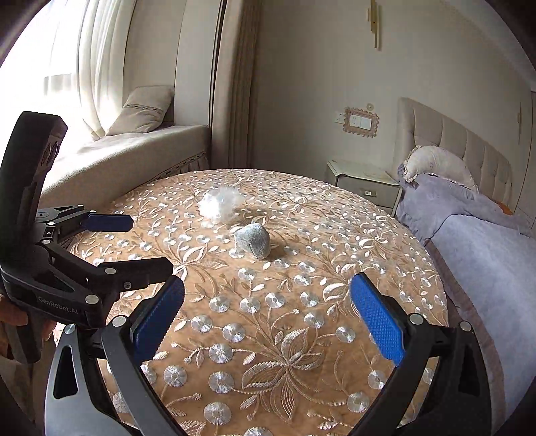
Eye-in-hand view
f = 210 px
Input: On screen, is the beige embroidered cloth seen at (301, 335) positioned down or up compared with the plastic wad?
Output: down
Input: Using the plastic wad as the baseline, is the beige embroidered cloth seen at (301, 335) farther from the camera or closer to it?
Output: closer
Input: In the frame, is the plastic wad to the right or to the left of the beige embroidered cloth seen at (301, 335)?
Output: left
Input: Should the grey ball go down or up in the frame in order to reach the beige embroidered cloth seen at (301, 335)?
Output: down
